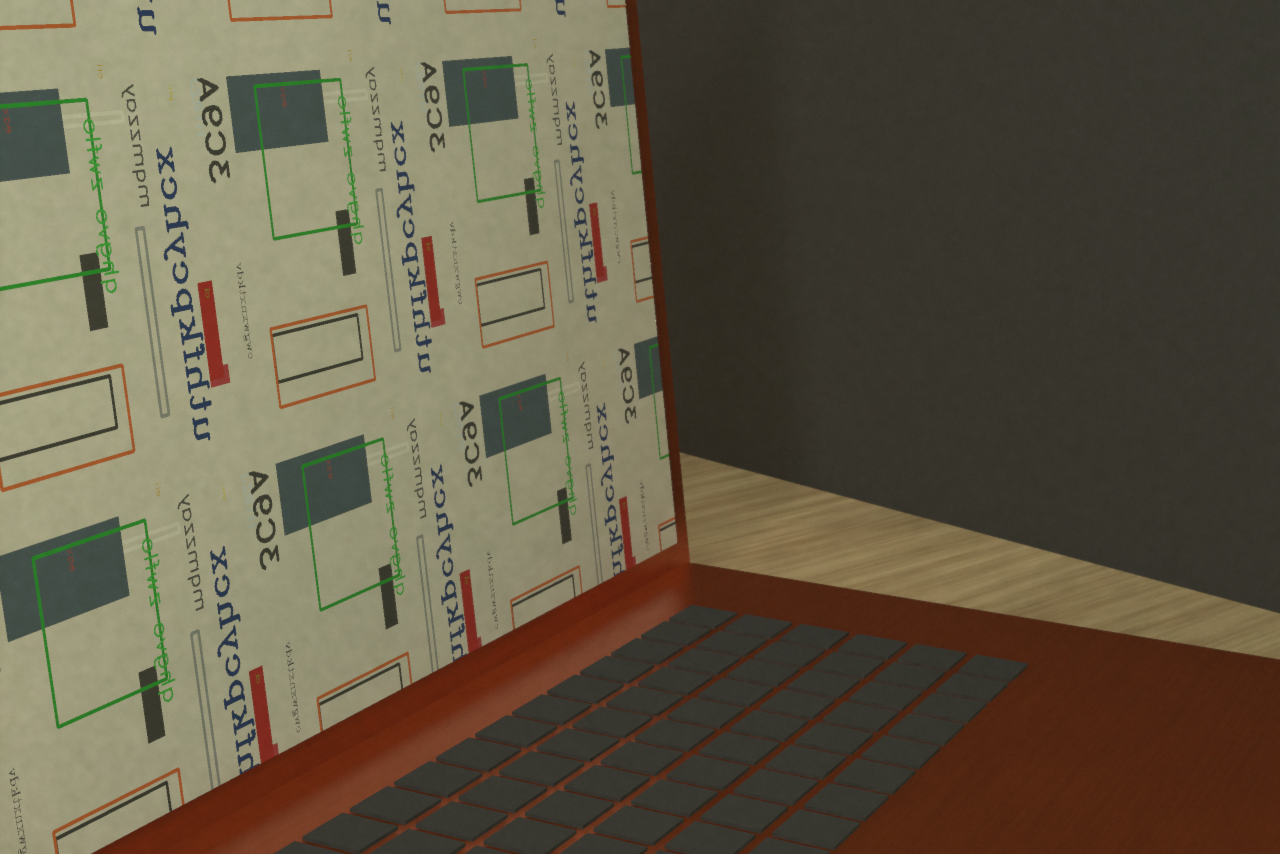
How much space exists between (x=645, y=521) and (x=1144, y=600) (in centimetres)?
17.8

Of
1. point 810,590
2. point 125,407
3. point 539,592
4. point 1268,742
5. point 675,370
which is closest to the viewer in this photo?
point 125,407

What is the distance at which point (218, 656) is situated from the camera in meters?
0.501

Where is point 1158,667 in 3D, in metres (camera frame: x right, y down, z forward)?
(0.154, 0.071, 0.621)

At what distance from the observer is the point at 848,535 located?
800 millimetres

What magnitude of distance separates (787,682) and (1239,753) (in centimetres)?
12.6

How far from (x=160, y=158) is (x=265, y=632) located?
0.390 feet

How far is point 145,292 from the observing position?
1.573 feet

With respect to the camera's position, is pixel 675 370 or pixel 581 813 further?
pixel 675 370

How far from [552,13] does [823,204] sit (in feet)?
0.747

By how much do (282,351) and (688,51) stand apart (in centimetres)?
40.5

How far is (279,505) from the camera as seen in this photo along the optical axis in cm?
52.2

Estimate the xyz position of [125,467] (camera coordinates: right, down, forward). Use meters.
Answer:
(-0.116, 0.009, 0.473)

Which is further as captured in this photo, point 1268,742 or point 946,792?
point 1268,742

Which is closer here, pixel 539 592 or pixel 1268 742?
pixel 1268 742

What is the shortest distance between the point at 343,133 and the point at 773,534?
307mm

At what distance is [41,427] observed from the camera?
450 millimetres

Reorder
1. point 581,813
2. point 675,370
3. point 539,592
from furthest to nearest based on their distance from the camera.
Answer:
point 675,370 > point 539,592 > point 581,813

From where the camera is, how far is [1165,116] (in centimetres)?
72.0

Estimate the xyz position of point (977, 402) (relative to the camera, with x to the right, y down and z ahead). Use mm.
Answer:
(129, -9, 798)

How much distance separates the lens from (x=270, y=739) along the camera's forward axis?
518mm

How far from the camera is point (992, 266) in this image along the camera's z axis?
78.4 centimetres

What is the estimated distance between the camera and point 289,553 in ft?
1.724
